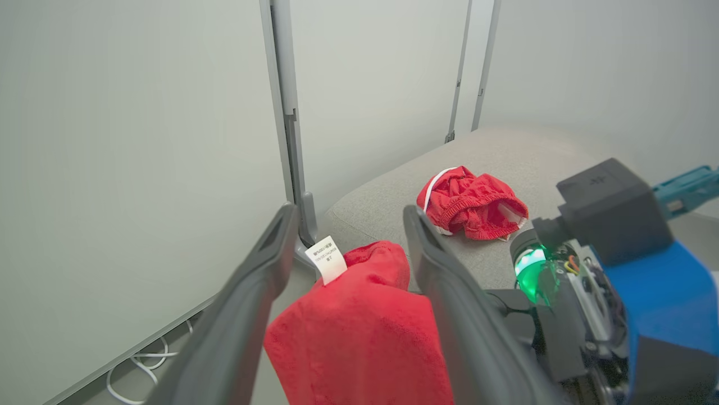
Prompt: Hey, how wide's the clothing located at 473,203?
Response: About 174 mm

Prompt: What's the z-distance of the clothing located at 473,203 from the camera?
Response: About 425 mm

